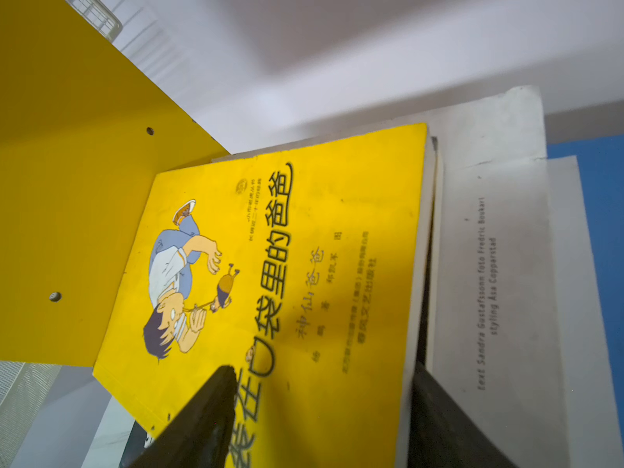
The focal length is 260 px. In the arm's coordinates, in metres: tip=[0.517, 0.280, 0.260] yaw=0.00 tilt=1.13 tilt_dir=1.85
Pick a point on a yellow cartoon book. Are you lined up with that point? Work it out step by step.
Yellow cartoon book: pixel (290, 250)
Going straight down, the gripper lands at: (317, 378)
Gap right in the picture ≈ -0.004 m
Gap up in the picture ≈ 0.043 m
Picture right, in the arm's axes = (cos(yaw), sin(yaw)) = (cos(0.00), sin(0.00)) = (1.000, 0.000)
Picture up, in the arm's axes = (-sin(yaw), cos(yaw)) = (0.000, 1.000)
Move = gap right × picture right + gap up × picture up = -0.004 × (1.000, 0.000) + 0.043 × (0.000, 1.000) = (-0.004, 0.043) m
Target = tip + move = (0.517, 0.280) + (-0.004, 0.043) = (0.513, 0.323) m
Length of the move = √((-0.004)² + 0.043²) = 0.043 m
Lined up (within 0.02 m)? 0.043 ≥ 0.02, so no
